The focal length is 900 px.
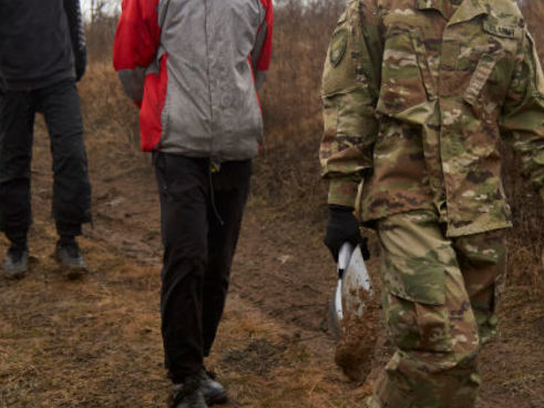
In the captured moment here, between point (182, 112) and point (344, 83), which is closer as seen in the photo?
point (344, 83)

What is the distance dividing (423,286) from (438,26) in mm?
863

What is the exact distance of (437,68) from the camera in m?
2.93

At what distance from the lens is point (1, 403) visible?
4264 millimetres

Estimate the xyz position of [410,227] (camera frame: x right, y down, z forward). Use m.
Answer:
(0.45, 0.08, 2.90)

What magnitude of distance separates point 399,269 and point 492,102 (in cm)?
67

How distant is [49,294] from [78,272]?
315mm

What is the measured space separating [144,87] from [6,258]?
266cm

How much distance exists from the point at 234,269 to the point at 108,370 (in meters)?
2.18

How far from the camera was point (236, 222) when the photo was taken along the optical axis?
13.5 feet

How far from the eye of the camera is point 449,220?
2.87 metres

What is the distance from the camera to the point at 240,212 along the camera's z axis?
13.4 feet

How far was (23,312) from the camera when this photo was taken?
5436 mm

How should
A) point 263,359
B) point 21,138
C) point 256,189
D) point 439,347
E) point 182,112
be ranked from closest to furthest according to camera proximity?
point 439,347 < point 182,112 < point 263,359 < point 21,138 < point 256,189

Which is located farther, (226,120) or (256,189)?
(256,189)

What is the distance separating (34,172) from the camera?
963cm

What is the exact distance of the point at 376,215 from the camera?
2.97 metres

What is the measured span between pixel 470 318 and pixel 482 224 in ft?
0.99

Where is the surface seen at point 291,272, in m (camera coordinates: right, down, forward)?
(0.15, 0.50, 6.60)

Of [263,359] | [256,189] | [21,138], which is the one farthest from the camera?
[256,189]

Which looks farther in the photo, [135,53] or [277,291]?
[277,291]

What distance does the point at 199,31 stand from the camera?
384cm

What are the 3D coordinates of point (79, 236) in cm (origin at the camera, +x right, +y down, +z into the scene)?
(-157, 26, 727)
